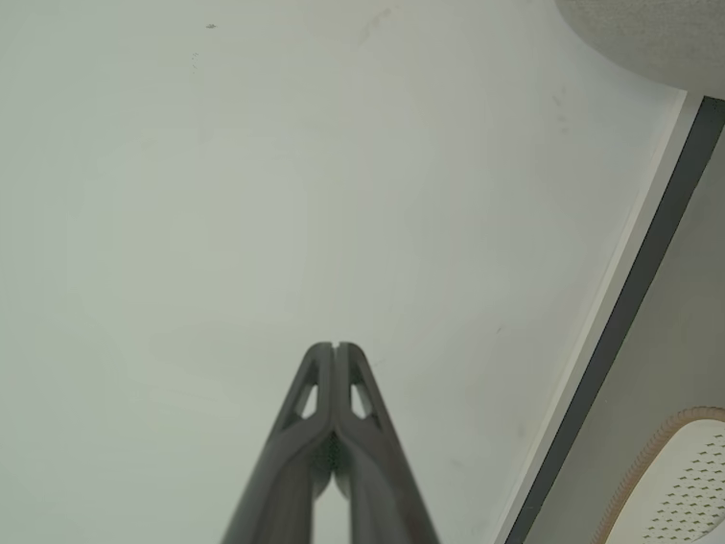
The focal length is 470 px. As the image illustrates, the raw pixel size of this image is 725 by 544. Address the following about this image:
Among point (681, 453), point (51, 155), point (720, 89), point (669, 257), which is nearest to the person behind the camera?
point (720, 89)

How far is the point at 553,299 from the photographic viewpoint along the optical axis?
668mm

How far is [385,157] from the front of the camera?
0.558 meters

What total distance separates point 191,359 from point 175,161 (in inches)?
10.75

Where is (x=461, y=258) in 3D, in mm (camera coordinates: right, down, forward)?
(128, -17, 625)

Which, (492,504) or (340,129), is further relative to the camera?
(492,504)

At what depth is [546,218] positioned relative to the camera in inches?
24.14

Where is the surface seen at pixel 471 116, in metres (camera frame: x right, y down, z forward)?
(0.120, -0.172, 0.550)

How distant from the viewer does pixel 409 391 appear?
71.2cm

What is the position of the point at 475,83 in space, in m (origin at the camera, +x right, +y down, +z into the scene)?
(0.121, -0.202, 0.536)

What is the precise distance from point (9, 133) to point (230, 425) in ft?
1.557

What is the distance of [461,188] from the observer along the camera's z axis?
23.03 inches

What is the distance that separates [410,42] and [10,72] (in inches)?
16.25

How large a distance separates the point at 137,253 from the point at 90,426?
31.5cm

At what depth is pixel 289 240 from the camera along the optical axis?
58.8 centimetres

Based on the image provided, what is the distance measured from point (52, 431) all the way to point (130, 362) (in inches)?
7.74

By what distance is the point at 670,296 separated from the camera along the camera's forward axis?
2.074 ft

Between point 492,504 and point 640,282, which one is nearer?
point 640,282

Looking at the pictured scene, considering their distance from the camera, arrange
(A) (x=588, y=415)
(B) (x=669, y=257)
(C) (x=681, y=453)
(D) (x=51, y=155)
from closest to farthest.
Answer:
1. (C) (x=681, y=453)
2. (D) (x=51, y=155)
3. (B) (x=669, y=257)
4. (A) (x=588, y=415)

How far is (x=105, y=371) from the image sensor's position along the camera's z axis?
641 mm

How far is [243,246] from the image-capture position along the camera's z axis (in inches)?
23.03

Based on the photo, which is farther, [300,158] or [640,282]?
[640,282]

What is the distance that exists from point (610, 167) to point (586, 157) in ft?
0.119
